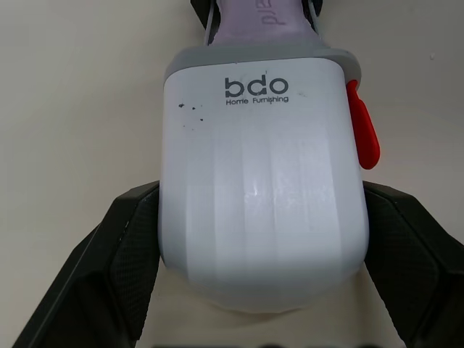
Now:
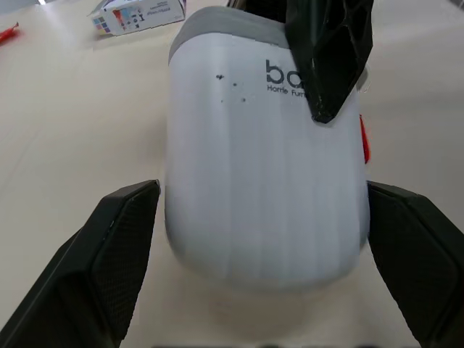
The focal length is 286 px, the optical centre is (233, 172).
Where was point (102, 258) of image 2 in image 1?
on the gripper
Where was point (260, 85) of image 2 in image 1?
moved
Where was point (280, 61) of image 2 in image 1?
moved
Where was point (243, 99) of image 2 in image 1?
moved
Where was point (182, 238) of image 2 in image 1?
moved
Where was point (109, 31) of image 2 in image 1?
out of view
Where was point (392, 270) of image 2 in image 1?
on the gripper
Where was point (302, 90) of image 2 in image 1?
moved
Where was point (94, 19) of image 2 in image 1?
out of view
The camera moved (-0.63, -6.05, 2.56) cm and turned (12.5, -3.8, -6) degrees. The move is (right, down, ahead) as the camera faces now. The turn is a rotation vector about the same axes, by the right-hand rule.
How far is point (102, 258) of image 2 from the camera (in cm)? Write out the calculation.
Match in image 1: it moves with the camera, so can't triangulate
Depth by eye ≈ 6.0 cm
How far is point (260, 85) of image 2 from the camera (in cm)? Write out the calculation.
Match in image 1: it moved, so can't triangulate
Depth by eye ≈ 8.4 cm
